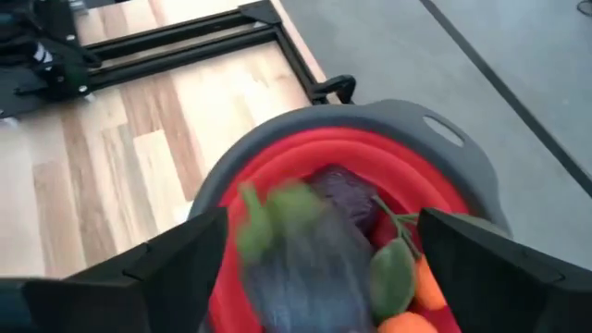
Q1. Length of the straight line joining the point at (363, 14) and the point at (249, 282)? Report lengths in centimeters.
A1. Around 195.3cm.

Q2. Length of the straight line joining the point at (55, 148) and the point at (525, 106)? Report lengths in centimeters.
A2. Around 198.6cm.

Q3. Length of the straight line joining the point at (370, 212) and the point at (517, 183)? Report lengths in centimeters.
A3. Around 154.0cm.

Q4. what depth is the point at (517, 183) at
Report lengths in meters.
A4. I'd estimate 1.395m.

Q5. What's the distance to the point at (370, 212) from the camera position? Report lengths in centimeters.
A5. Roughly 21.2cm from the viewpoint.

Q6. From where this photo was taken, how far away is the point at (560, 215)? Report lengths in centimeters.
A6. 134.4cm.

